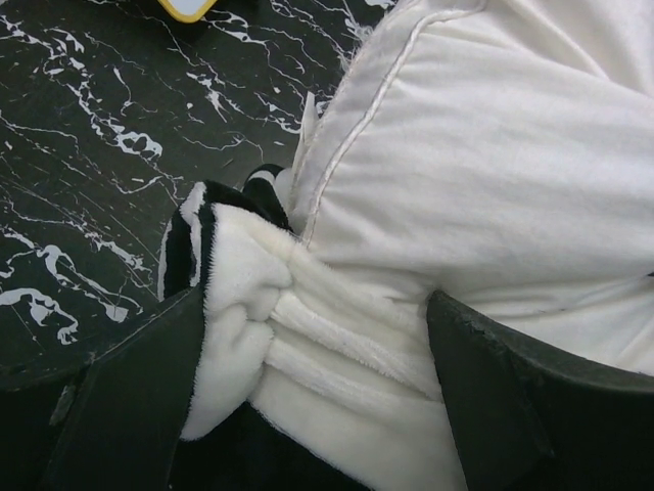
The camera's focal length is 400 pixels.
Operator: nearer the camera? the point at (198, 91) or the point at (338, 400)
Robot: The point at (338, 400).
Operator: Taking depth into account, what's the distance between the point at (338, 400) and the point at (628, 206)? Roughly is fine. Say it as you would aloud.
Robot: Eleven centimetres.
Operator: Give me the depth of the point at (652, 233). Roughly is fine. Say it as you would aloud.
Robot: Eleven centimetres.
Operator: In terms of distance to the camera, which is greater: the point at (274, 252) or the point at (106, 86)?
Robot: The point at (106, 86).
